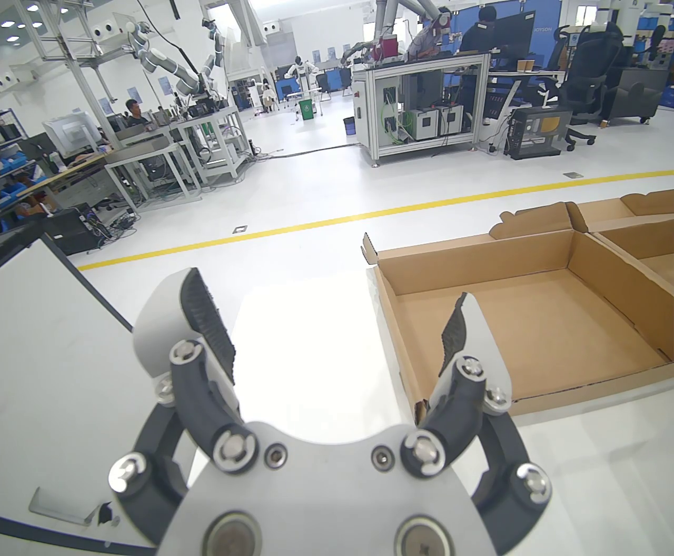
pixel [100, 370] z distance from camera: 16.9 inches
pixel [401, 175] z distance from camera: 101.3 inches
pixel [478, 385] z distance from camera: 3.0 inches
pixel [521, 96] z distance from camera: 108.5 inches
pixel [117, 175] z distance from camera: 121.1 inches
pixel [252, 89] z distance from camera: 234.5 inches
